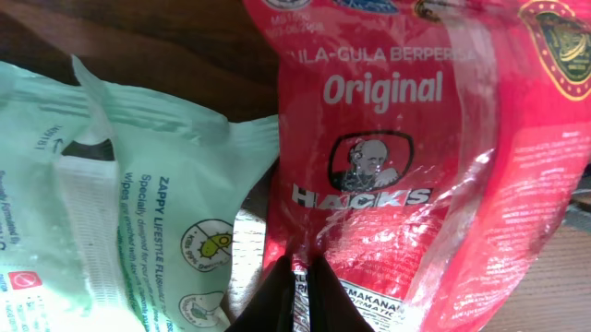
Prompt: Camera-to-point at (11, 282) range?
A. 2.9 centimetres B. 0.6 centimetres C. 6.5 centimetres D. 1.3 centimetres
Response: C

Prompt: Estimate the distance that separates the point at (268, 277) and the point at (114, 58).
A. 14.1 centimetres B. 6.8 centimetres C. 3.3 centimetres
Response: B

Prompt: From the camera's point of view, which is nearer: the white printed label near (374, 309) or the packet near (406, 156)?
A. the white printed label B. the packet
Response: B

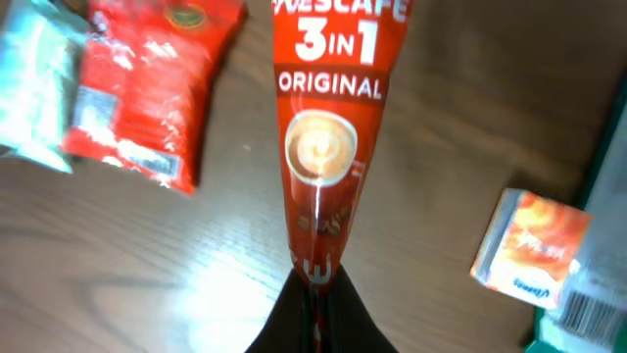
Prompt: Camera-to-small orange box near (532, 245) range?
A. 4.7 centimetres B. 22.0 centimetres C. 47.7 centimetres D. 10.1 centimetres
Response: B

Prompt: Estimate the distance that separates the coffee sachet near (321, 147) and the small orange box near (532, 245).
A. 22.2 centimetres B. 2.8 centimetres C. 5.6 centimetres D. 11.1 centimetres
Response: A

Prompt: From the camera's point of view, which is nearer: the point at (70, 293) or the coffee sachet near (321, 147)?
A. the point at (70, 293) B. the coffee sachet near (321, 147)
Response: B

